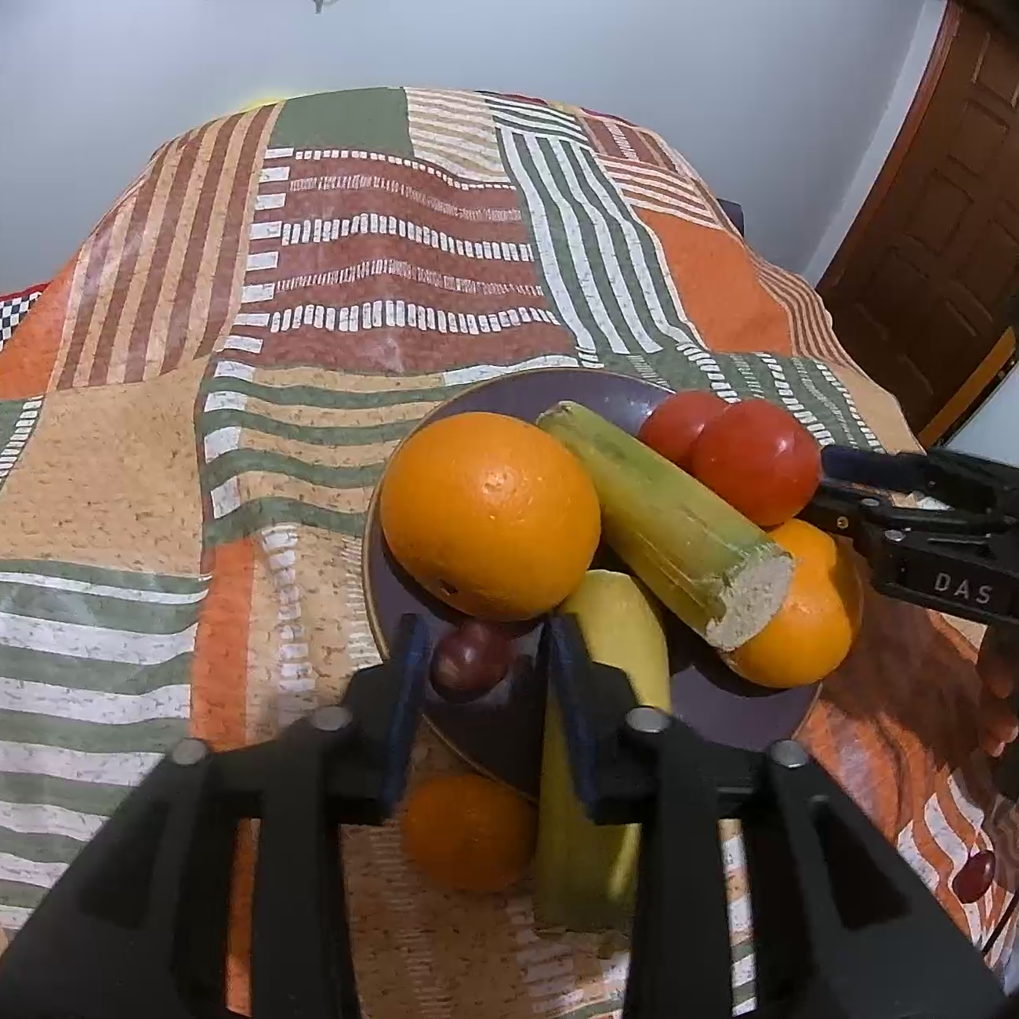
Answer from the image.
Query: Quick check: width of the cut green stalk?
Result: 3.5 cm
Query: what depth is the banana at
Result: 13.1 cm
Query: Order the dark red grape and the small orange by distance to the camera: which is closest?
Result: The small orange
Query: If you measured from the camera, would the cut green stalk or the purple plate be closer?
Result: The cut green stalk
